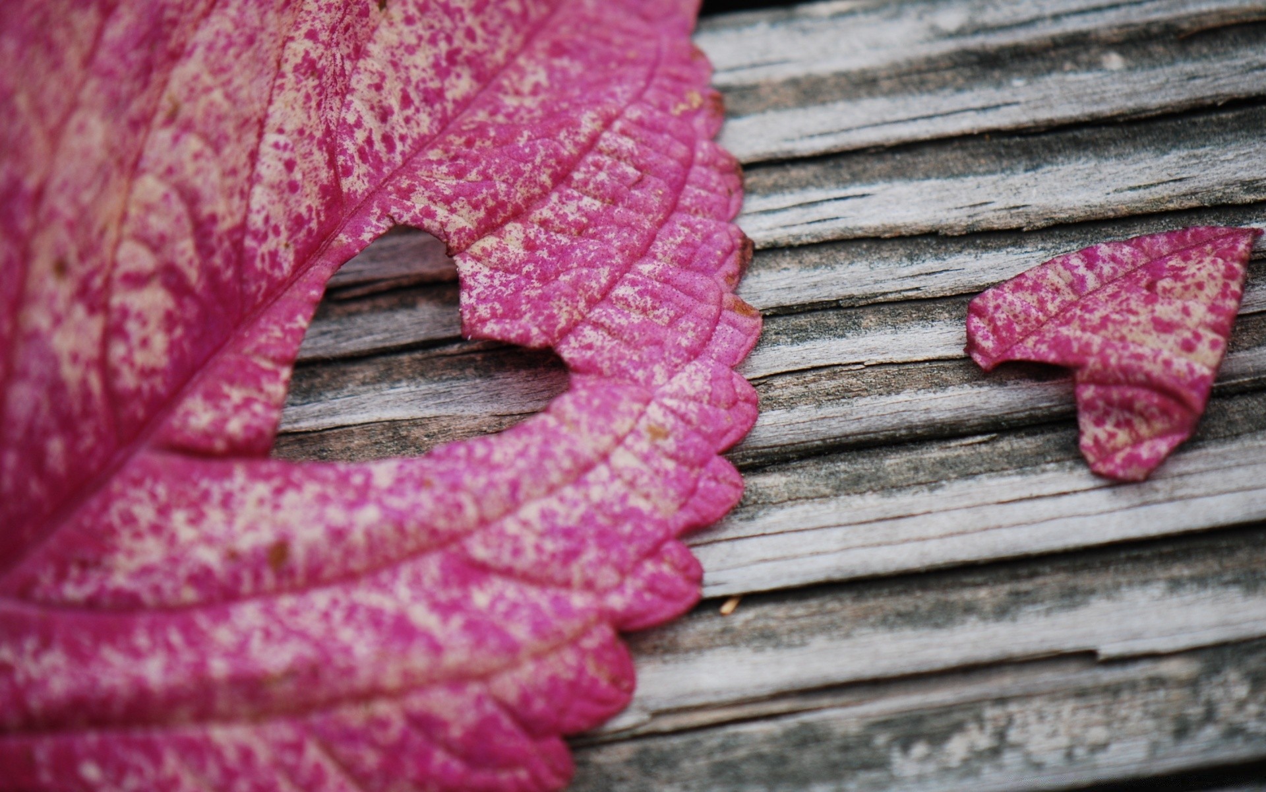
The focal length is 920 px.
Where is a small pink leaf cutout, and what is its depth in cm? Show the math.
Position in the image: (1124, 334)
Edges: (982, 367), (1241, 294)
Size in pixels = sqrt((1241 - 982)^2 + (367 - 294)^2) = 269 px
Real size ≈ 2.3 cm
Depth = focal length * real size / size in pixels = 920 * 2.3 / 269 = 7.9 cm
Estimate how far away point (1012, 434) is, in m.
0.08
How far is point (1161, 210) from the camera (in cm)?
9.3
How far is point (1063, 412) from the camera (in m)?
0.08
